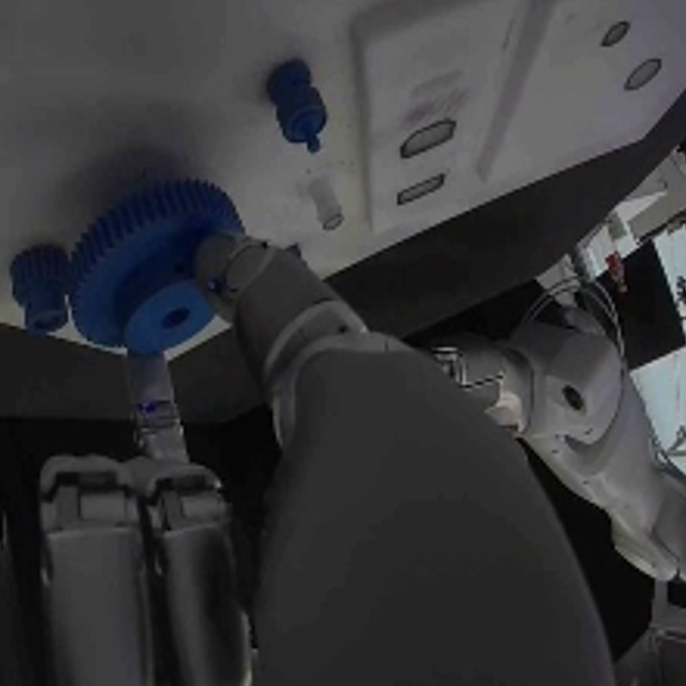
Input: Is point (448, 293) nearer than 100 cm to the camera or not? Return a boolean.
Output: true
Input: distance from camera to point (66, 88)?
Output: 8.1 cm
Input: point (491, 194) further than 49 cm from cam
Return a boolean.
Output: false
